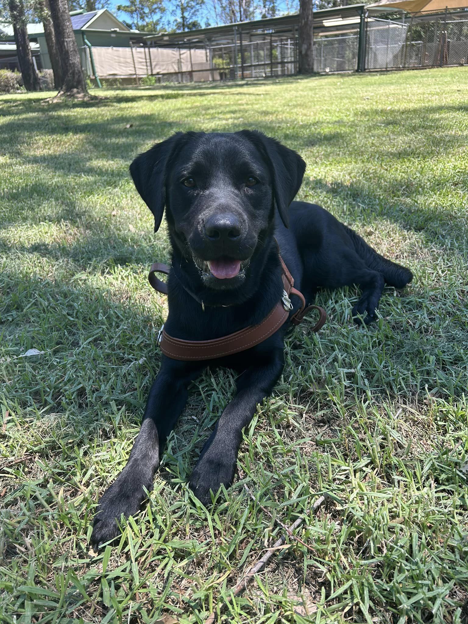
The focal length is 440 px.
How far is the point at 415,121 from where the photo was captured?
760 cm

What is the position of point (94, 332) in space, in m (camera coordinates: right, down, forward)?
(-0.81, 0.12, 2.56)

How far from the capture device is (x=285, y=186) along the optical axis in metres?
2.33

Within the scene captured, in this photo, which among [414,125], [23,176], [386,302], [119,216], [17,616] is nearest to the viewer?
[17,616]

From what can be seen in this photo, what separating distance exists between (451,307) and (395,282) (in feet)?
1.37

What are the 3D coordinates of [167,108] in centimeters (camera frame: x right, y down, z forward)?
(-173, -530, 1148)

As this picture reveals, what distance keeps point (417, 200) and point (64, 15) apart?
12.2 m

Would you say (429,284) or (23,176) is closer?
(429,284)

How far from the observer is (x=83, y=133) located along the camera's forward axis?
342 inches

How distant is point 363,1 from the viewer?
4341 cm

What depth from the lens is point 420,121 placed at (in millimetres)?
7496

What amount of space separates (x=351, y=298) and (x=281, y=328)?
2.44 ft

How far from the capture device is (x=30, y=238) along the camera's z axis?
12.7 ft

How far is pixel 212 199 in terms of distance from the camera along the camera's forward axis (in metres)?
2.05

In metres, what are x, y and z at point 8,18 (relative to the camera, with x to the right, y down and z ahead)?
(-7.21, -9.36, 14.05)

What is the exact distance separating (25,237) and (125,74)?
31.7 metres

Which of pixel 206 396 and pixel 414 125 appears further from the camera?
pixel 414 125

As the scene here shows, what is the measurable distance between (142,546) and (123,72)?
3497cm

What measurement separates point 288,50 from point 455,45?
9555mm

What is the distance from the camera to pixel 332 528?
1325mm

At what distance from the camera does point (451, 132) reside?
6.60 meters

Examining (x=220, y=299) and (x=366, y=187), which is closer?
(x=220, y=299)

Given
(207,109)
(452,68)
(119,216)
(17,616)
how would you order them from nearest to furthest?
(17,616)
(119,216)
(207,109)
(452,68)
